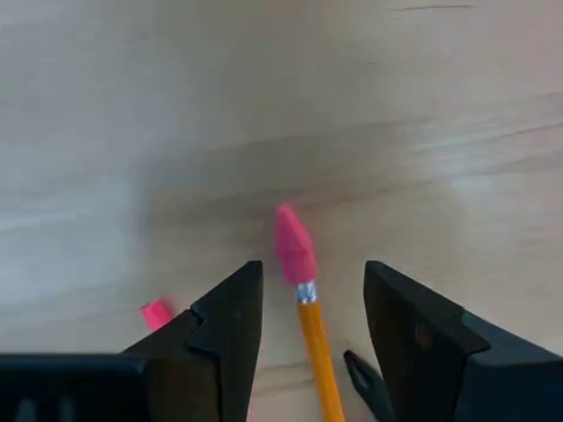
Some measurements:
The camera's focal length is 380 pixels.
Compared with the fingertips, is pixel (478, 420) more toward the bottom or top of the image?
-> bottom
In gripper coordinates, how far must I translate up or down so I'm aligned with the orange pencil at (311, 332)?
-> down by 1.0 inches
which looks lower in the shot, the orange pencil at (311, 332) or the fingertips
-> the orange pencil at (311, 332)
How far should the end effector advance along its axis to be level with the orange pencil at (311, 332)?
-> 0.5 inches
